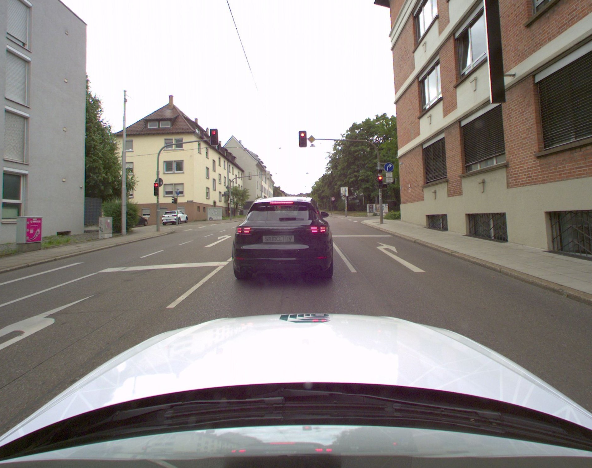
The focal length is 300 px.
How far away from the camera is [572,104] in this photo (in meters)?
6.86

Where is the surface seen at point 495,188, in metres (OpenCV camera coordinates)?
(6.64, -1.50, 9.82)

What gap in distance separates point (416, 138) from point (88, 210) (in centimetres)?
2008

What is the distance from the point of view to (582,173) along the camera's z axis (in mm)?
6722

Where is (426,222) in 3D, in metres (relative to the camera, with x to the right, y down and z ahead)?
(6.84, -0.65, 15.69)

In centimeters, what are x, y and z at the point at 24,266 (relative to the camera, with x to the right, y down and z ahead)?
(-805, 92, 920)

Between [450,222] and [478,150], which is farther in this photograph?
[450,222]

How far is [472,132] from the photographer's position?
1109cm

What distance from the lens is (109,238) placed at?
52.1 feet

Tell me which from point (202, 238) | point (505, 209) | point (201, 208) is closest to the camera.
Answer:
point (505, 209)

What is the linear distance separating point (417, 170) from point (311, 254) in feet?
43.5

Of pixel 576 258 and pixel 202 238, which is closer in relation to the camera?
pixel 576 258

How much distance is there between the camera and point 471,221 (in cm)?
1175

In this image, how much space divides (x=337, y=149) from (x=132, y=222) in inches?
1345

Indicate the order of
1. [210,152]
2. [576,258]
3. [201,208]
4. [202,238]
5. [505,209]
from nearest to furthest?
[576,258] < [505,209] < [202,238] < [201,208] < [210,152]

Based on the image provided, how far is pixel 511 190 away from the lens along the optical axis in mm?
9054

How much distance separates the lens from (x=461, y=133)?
1170 centimetres

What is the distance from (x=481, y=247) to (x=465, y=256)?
54.9 inches

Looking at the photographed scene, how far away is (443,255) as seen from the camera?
28.1 ft

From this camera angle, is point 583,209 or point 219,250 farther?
point 219,250

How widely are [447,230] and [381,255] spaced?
21.0 feet

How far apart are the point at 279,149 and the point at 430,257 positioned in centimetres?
2137

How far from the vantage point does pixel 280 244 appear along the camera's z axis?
542cm
